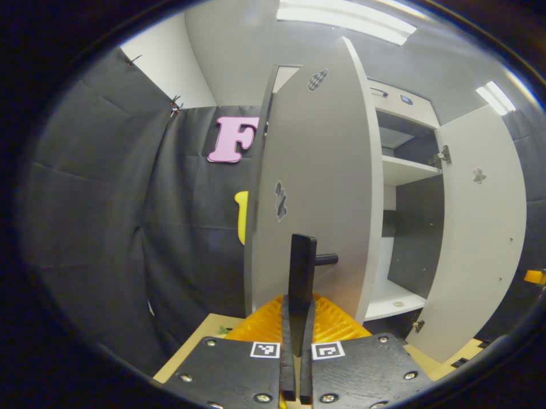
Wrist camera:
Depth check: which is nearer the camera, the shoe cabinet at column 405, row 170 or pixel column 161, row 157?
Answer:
the shoe cabinet at column 405, row 170
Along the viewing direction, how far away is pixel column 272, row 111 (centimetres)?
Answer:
about 22.0 centimetres
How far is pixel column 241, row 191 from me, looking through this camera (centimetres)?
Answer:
about 34.2 centimetres
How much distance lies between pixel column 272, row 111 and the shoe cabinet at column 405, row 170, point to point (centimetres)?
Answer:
about 18.9 centimetres
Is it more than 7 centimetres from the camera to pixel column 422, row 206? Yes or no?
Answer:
yes
